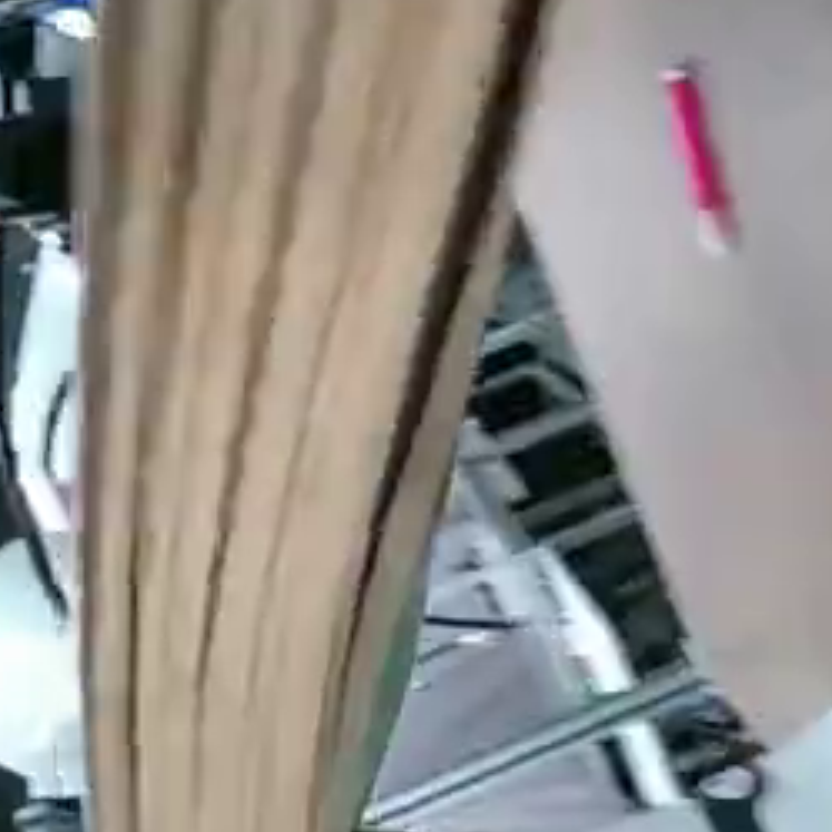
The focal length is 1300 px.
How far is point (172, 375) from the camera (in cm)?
8.8
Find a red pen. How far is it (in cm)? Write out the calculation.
Pixel: (686, 98)
Endpoints: (679, 64), (724, 252)
Apparent size = √((724 - 679)² + (252 - 64)²) = 193 px
Real size ≈ 13.0 cm
Depth = focal length × real size / apparent size = 1300 × 13.0 / 193 = 87.6 cm
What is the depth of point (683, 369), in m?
1.116
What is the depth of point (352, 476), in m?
0.091
